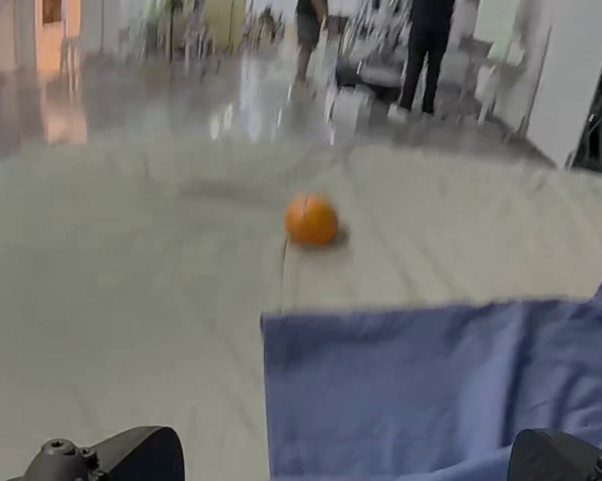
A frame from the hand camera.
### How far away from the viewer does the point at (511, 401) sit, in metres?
0.289 metres.

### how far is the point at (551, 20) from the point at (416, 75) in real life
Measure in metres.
1.384 metres.

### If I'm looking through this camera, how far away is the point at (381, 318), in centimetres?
37.5 centimetres.

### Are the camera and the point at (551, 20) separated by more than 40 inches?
Yes.

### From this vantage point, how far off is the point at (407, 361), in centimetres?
33.9 centimetres.

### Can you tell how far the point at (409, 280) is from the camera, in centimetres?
45.5 centimetres.

